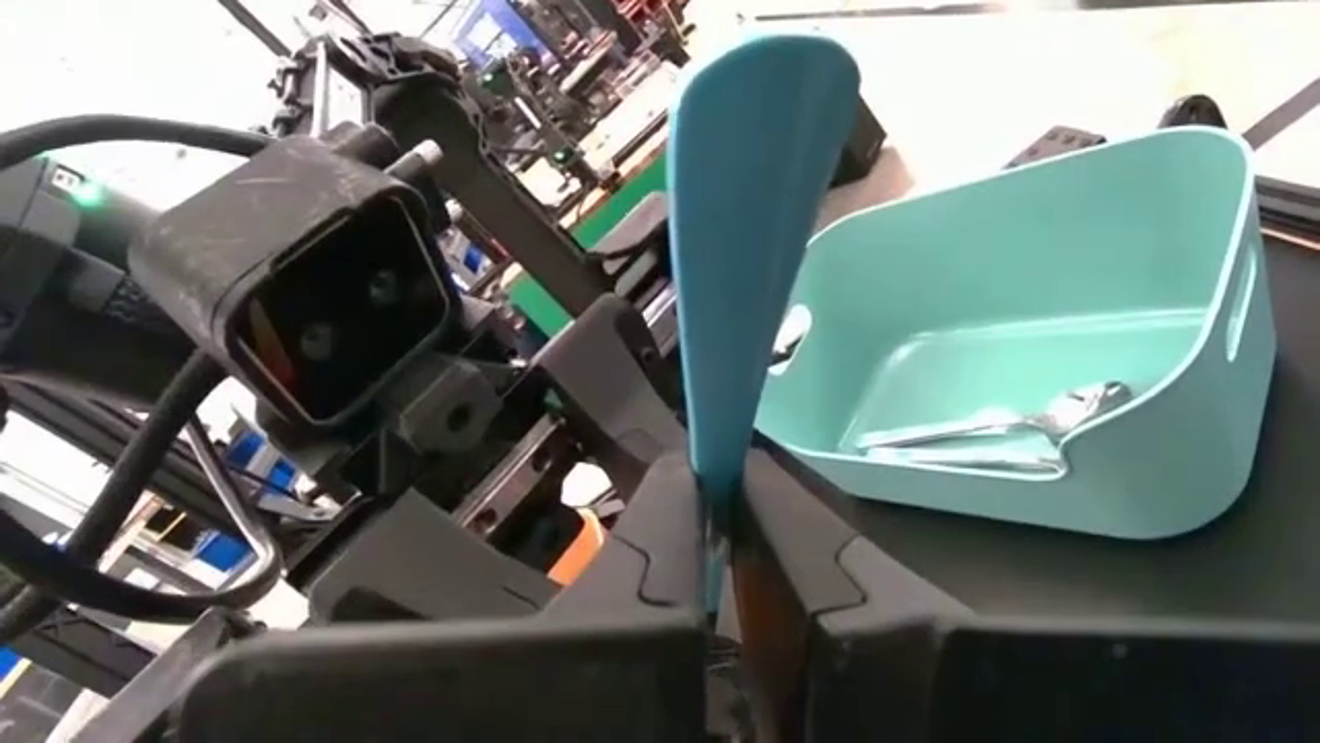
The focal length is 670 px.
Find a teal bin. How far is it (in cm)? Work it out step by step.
Location: (1156, 310)
Opposite edges: (995, 519), (1050, 158)
Span in pixels = sqrt((1050 - 995)^2 + (519 - 158)^2) = 365 px
Actual span ≈ 20.9 cm
Distance from the camera = focal length * actual span / span in pixels = 670 * 20.9 / 365 = 38.4 cm
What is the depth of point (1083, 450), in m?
0.280
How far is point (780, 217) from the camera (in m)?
0.069
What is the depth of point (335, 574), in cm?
12.4
